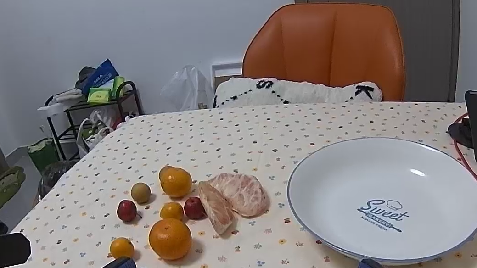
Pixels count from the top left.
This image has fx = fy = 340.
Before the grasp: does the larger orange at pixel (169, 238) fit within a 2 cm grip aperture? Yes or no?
no
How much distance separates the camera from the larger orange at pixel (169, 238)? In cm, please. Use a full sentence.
The image puts the larger orange at pixel (169, 238) at a depth of 31.9 cm.
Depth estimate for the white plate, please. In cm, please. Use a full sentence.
Along the camera's viewing axis, the white plate is 35.3 cm out.
